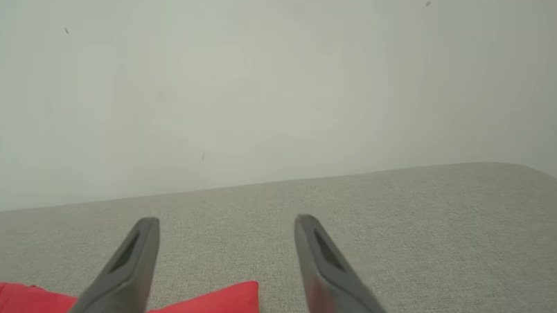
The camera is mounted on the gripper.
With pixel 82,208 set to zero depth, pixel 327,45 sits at 13.4cm.
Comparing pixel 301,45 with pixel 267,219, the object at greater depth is pixel 301,45.
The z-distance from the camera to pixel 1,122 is 60.8cm.
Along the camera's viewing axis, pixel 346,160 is 65.6cm out.
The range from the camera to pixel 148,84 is 60.1cm.
